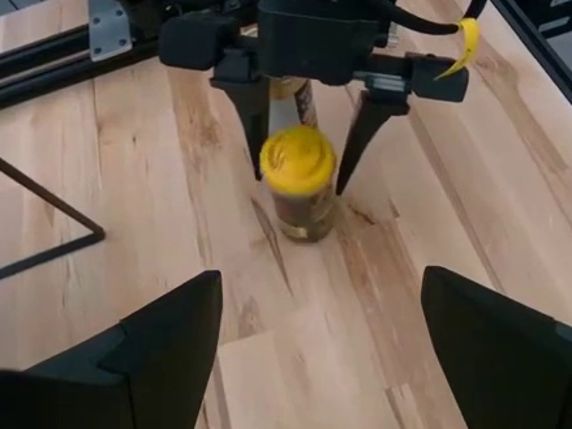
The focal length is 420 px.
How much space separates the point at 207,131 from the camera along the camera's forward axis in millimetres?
443

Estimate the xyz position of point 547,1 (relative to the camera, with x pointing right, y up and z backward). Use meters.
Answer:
(0.364, 0.295, -0.577)

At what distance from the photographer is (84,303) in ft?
1.247

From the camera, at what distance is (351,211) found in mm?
373

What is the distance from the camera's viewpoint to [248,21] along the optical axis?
0.500 meters

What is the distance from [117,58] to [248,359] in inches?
14.99

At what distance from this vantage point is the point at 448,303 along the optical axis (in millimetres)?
92

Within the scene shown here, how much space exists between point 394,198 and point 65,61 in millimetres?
427

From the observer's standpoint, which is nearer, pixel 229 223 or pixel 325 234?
pixel 325 234

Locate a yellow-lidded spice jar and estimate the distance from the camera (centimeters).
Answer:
(297, 171), 27.2 centimeters

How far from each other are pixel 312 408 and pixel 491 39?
0.396 meters

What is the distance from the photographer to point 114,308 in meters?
0.372

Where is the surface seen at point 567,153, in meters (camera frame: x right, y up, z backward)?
(0.245, 0.053, -0.361)

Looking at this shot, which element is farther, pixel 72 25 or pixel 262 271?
pixel 72 25

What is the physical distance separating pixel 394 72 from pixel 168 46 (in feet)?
0.449

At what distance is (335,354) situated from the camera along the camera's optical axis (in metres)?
0.323

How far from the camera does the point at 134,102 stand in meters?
0.479

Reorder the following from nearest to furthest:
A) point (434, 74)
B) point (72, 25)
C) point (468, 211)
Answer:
point (434, 74)
point (468, 211)
point (72, 25)
